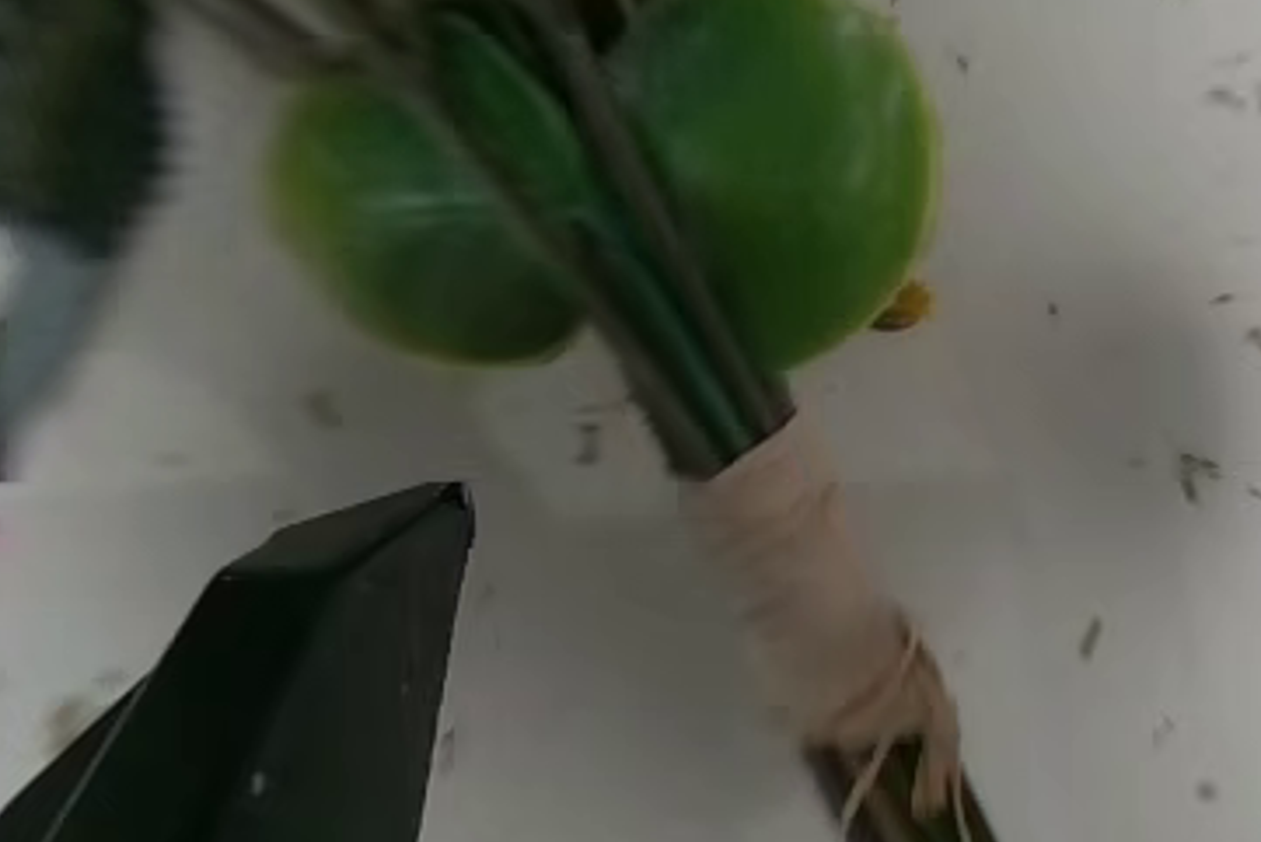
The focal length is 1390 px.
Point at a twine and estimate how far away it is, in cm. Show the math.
Location: (819, 602)
Edges: (800, 733), (937, 665)
Apparent span = sqrt((937 - 800)^2 + (733 - 665)^2) = 153 px
True span: about 1.3 cm
Depth = focal length * true span / apparent span = 1390 * 1.3 / 153 = 11.8 cm
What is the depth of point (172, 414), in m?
0.121
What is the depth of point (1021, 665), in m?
0.131
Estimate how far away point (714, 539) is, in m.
0.110
